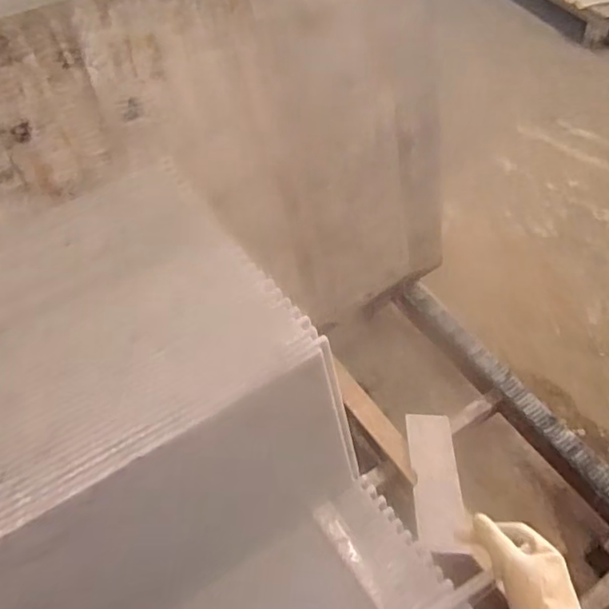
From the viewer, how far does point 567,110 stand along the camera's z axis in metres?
2.189

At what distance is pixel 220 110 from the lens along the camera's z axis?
99.0cm

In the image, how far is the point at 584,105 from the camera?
2.194 m

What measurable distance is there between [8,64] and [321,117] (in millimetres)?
562

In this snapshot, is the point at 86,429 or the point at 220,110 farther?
the point at 220,110

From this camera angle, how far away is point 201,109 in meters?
0.967

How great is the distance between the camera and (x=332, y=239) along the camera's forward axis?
127.3 centimetres

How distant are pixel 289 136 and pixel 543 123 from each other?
1.478 meters

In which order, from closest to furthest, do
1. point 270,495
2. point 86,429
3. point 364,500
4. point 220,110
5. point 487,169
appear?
point 86,429 < point 270,495 < point 364,500 < point 220,110 < point 487,169

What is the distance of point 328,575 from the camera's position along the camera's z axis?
0.830 metres

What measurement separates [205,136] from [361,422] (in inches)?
27.75

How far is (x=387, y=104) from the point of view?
1172mm

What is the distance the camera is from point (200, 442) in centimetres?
69.2

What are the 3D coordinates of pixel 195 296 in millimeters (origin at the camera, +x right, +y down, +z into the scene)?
(-154, -15, 792)

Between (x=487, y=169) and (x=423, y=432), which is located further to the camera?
(x=487, y=169)

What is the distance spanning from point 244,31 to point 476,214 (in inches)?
45.25

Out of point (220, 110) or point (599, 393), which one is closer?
point (220, 110)

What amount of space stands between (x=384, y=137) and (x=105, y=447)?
86.9 centimetres

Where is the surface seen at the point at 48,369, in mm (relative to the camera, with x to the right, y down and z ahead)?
(-330, 81, 730)

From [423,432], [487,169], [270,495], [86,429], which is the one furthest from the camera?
[487,169]

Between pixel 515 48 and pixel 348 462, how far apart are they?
6.854 ft

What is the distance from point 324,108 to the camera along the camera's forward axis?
43.44 inches

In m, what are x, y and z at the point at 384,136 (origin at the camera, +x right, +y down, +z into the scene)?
(0.176, -0.374, 1.211)
